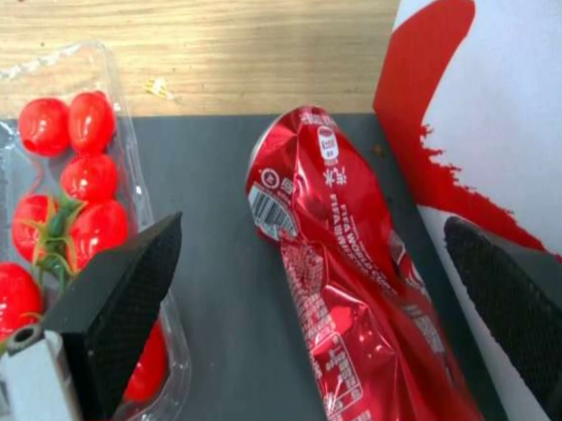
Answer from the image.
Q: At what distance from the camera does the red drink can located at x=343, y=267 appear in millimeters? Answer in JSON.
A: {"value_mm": 132}
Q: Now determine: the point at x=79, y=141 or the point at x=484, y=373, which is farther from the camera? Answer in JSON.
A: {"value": "point at x=79, y=141"}
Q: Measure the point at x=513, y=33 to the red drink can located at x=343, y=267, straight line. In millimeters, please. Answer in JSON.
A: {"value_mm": 84}
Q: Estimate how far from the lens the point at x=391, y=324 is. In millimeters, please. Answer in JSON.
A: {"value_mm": 121}
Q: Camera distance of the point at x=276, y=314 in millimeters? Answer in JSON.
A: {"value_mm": 172}
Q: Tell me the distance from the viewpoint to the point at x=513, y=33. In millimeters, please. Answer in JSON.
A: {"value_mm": 98}
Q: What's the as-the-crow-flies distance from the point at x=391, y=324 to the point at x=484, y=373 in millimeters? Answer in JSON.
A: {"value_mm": 75}
